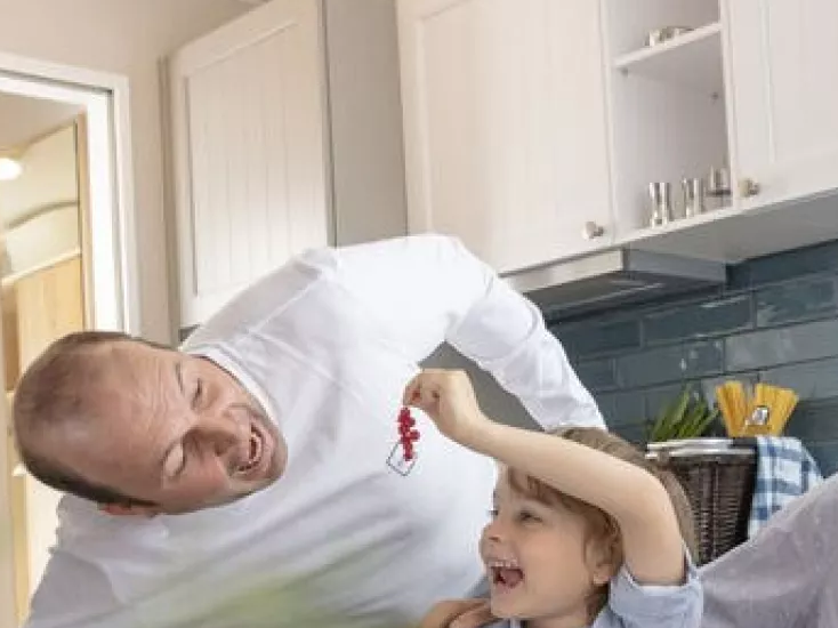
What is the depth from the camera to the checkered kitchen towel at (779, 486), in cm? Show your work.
Edge pixels: (756, 436), (756, 535)
Real size parallel to the image plane ≈ 20.7 cm
Size in pixels = 535 - 436 = 99 px
Focal length ≈ 1540 px
Distance = focal length · real size / size in pixels = 1540 · 20.7 / 99 = 322.0 cm
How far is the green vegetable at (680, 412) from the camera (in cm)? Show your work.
Edge pixels: (651, 424), (718, 423)
Real size parallel to the image plane ≈ 15.0 cm
Size in pixels = √((718 - 651)² + (424 - 423)²) = 67 px
Distance = focal length · real size / size in pixels = 1540 · 15.0 / 67 = 344.8 cm
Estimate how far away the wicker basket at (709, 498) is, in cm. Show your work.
Edge pixels: (702, 438), (701, 565)
Real size parallel to the image plane ≈ 25.5 cm
Size in pixels = √((702 - 701)² + (565 - 438)²) = 127 px
Distance = focal length · real size / size in pixels = 1540 · 25.5 / 127 = 309.2 cm
